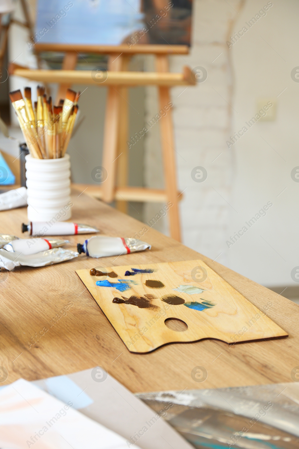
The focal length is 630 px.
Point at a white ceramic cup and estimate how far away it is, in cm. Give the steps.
Position in the image: (48, 188)
Edge pixels: (47, 159), (49, 219)
Size in pixels = sqrt((49 - 47)^2 + (219 - 159)^2) = 60 px
True size: about 10.8 cm
Depth = focal length * true size / size in pixels = 630 * 10.8 / 60 = 113.4 cm
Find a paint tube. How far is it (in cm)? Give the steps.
Position in the image: (57, 228)
Edge pixels: (21, 227), (98, 229)
Size in pixels = sqrt((98 - 21)^2 + (229 - 227)^2) = 77 px
True size: about 13.4 cm
Depth = focal length * true size / size in pixels = 630 * 13.4 / 77 = 109.6 cm
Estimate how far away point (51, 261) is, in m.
0.979
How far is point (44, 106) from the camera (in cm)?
110.1
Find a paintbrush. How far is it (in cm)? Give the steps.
Position in the image: (41, 120)
Edge pixels: (39, 85), (44, 158)
Size in pixels = sqrt((44 - 39)^2 + (158 - 85)^2) = 73 px
True size: about 12.7 cm
Depth = focal length * true size / size in pixels = 630 * 12.7 / 73 = 109.6 cm
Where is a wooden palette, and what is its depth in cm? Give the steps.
Position in the image: (199, 322)
Edge pixels: (90, 292), (285, 333)
Size in pixels = sqrt((285 - 90)^2 + (333 - 292)^2) = 199 px
True size: about 26.4 cm
Depth = focal length * true size / size in pixels = 630 * 26.4 / 199 = 83.6 cm
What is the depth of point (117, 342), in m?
0.789
